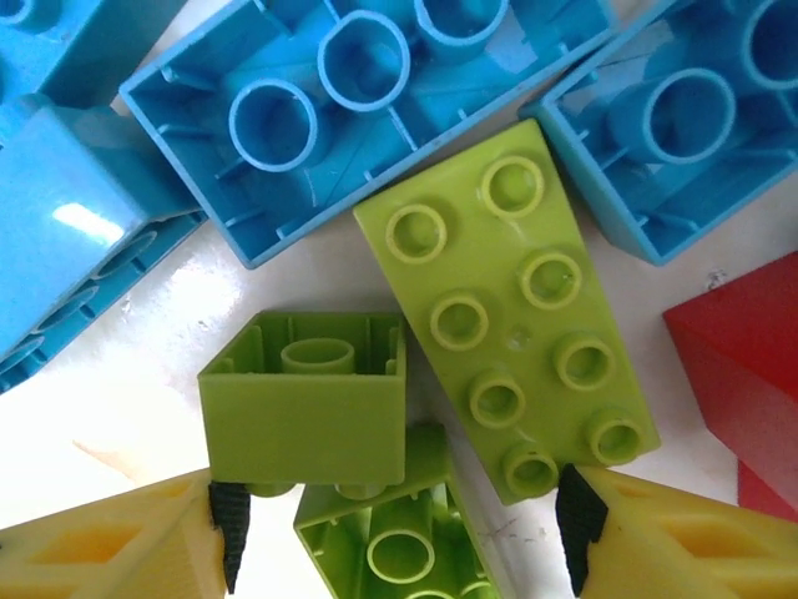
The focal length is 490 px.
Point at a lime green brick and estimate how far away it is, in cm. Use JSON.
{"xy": [478, 243], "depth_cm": 7.9}
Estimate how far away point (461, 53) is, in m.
0.074
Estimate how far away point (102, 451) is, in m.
0.115
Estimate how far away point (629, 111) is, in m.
0.075
